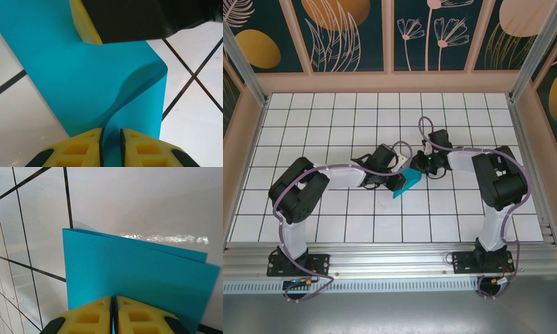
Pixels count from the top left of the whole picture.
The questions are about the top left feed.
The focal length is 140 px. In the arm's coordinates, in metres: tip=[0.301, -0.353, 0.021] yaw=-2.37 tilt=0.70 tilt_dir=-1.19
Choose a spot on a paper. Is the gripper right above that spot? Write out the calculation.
Paper: at (87, 87)
Where the gripper would land: (108, 132)
Error right in the image ≈ -0.017 m
Error up in the image ≈ 0.034 m
Image right, in the arm's axes = (cos(yaw), sin(yaw)) = (cos(-2.37), sin(-2.37)) = (-0.717, -0.697)
Image up, in the arm's axes = (-sin(yaw), cos(yaw)) = (0.697, -0.717)
Move = error right × image right + error up × image up = -0.017 × (-0.717, -0.697) + 0.034 × (0.697, -0.717) = (0.036, -0.013) m
Goal = tip + move = (0.301, -0.353) + (0.036, -0.013) = (0.337, -0.366) m
Distance to move = √(0.036² + (-0.013)²) = 0.038 m
Lined up (within 0.02 m)? 0.038 ≥ 0.02, so no
